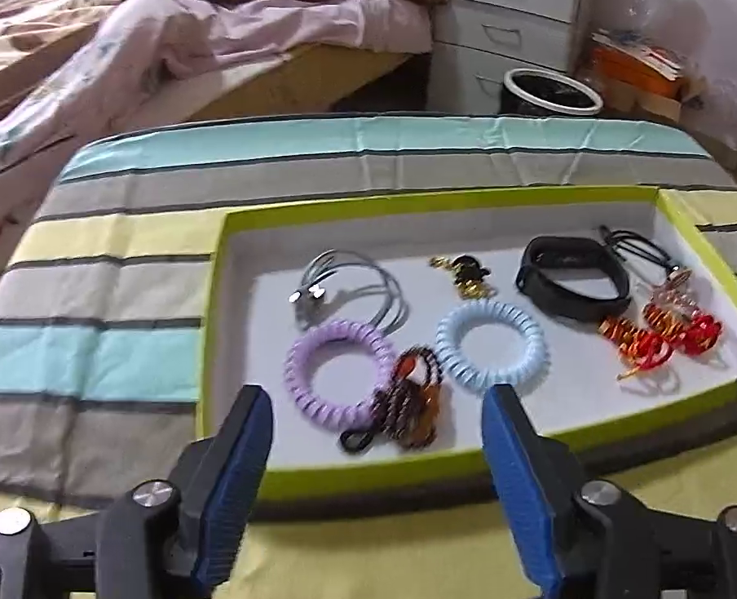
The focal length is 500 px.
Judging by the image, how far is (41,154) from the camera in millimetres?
510

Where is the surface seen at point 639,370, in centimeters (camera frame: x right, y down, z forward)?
(13.7, 3.8, 22.7)

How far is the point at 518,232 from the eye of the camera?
0.30 metres

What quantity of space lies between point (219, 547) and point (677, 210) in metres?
0.32

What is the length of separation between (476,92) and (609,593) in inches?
55.49

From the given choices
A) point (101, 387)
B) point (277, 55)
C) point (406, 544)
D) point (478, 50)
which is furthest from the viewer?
point (478, 50)

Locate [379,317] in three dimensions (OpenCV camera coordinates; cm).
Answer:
(0.5, 0.9, 25.0)

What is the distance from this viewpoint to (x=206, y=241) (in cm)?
29.5

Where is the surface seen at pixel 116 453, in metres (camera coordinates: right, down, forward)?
(-0.111, 0.069, 0.195)

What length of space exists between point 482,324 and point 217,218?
0.18 metres

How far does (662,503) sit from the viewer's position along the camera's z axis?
182mm

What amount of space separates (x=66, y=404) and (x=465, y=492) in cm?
18.7

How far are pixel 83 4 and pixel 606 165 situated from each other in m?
1.44

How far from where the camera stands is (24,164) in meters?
0.49

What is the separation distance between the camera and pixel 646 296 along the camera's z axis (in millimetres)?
264

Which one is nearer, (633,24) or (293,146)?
(293,146)

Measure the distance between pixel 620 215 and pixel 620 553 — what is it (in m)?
0.29

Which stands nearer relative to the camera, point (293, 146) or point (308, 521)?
point (308, 521)

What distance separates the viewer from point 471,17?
3.756ft

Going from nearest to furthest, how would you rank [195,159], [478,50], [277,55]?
[195,159]
[277,55]
[478,50]

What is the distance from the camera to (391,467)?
169 mm

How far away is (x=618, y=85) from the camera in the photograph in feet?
4.06

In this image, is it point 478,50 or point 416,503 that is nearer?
point 416,503
